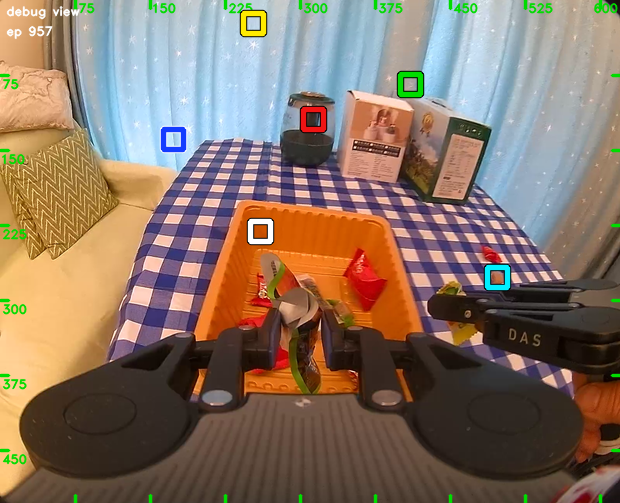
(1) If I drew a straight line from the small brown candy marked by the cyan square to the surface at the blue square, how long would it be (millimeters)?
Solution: About 1111 mm.
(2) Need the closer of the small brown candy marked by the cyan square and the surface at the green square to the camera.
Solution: The small brown candy marked by the cyan square.
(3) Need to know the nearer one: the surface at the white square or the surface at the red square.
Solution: The surface at the white square.
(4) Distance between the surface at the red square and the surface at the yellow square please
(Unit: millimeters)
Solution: About 441 mm.
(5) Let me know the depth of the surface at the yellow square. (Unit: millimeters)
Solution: About 686 mm.
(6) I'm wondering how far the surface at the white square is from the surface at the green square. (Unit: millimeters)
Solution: About 620 mm.
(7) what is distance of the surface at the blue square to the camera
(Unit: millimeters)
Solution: About 985 mm.
